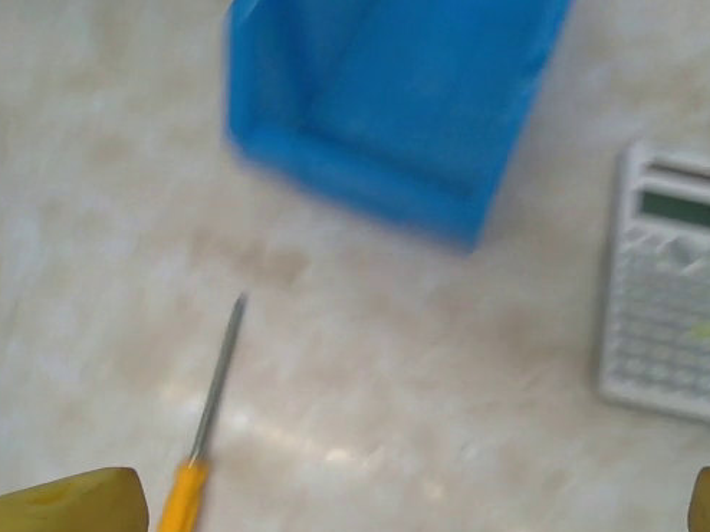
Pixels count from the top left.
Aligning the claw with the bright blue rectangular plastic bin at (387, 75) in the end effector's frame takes 1.9 cm left and 3.1 cm up.
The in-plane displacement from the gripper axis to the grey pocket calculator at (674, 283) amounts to 15.5 cm right and 7.5 cm down.
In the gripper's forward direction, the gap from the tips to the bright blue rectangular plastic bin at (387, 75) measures 34.5 cm.
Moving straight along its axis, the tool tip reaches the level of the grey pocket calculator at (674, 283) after 23.3 cm.
